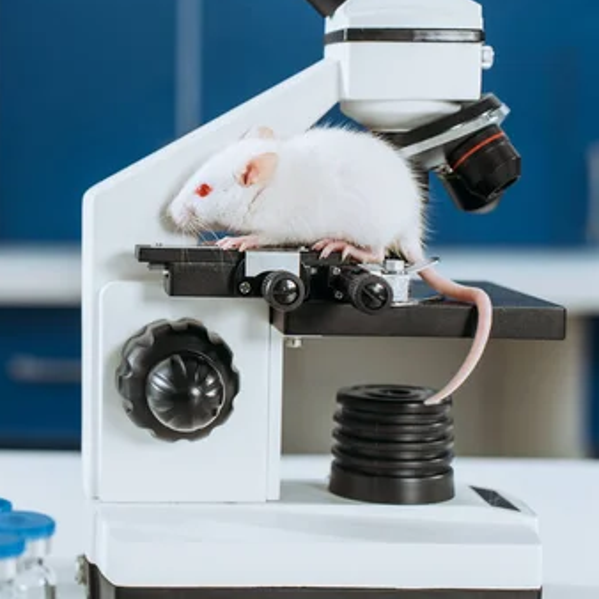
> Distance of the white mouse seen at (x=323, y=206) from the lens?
The camera is 609 millimeters from the white mouse seen at (x=323, y=206).
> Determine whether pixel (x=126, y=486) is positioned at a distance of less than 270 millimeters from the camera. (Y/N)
N.
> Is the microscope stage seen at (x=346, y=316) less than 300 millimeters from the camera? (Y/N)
N.
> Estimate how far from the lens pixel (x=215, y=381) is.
Estimated at 595 millimeters.
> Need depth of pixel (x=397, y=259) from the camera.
About 619 millimeters.
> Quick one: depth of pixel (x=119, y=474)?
I'd say 616 millimeters.
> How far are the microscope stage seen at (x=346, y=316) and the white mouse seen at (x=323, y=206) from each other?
Roughly 34 millimeters in a straight line.
